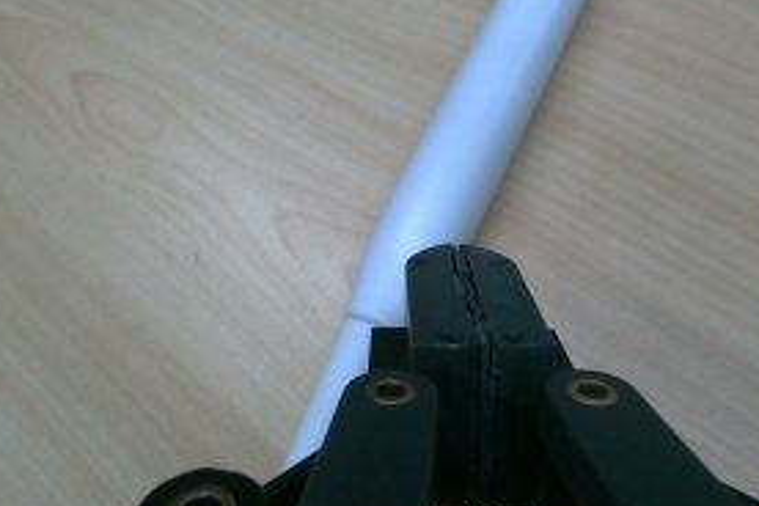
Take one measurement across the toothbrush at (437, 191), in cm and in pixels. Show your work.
Actual span: about 2.3 cm
Opposite edges: (405, 175), (481, 213)
Span in the image = sqrt((481 - 405)^2 + (213 - 175)^2) = 85 px
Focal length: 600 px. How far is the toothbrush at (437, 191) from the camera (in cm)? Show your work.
Depth = focal length * actual span / span in the image = 600 * 2.3 / 85 = 16.2 cm
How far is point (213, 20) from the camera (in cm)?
21.1
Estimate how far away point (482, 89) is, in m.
0.165
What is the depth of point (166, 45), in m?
0.208
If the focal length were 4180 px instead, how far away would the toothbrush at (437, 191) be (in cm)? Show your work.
Depth = focal length * actual span / span in the image = 4180 * 2.3 / 85 = 113.1 cm
